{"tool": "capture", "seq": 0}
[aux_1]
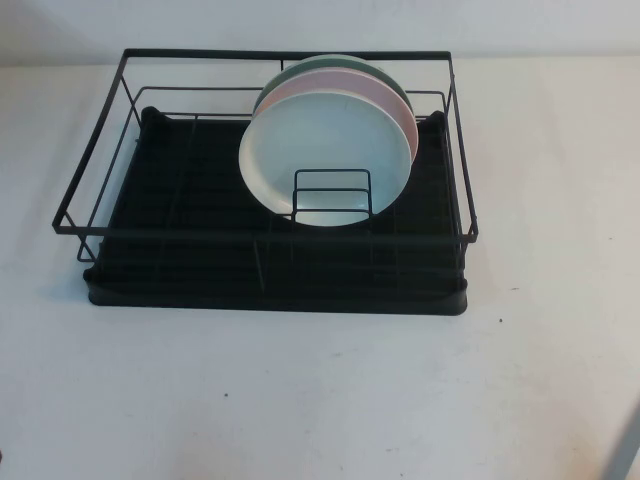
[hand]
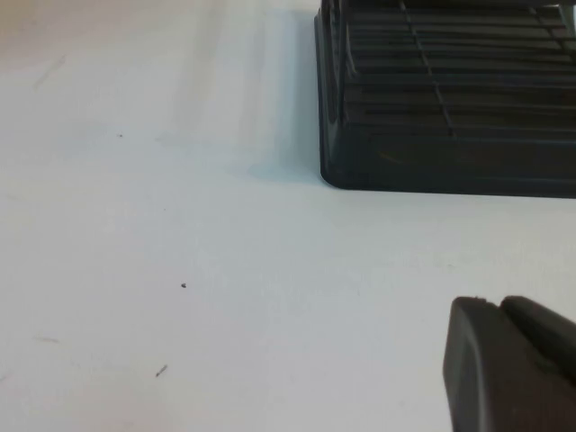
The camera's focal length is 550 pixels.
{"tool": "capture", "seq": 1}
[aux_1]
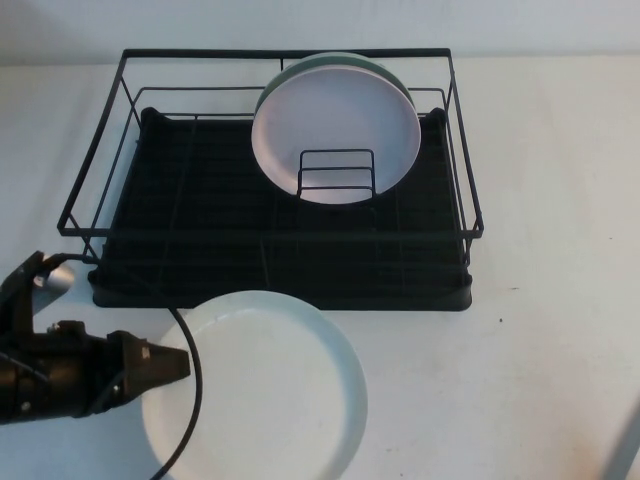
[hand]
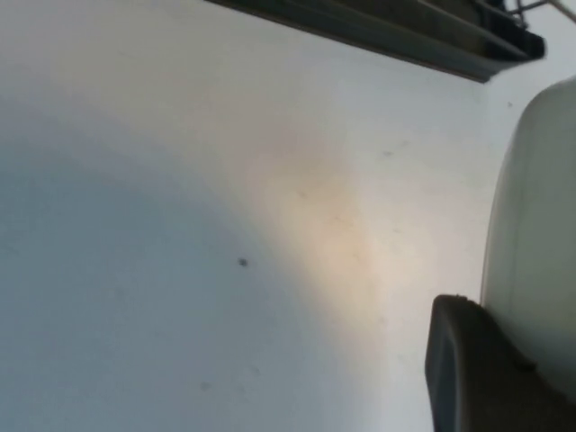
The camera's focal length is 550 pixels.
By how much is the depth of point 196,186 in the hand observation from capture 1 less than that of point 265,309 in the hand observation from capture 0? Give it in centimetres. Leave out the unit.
12.1
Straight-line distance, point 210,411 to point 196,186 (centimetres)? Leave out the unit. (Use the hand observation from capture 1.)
7.1
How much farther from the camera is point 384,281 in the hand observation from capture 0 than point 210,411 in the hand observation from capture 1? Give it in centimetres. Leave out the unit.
14.8
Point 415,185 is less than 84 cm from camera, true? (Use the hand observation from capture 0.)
Yes
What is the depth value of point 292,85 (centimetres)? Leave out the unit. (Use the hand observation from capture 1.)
22.2
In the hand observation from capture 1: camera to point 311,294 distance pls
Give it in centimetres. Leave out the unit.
20.3
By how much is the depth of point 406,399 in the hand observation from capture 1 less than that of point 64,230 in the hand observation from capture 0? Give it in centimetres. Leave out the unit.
12.6
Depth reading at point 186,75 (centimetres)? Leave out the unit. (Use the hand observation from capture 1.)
19.0
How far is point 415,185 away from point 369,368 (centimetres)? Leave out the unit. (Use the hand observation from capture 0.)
14.9
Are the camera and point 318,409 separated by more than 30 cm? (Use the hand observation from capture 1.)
No
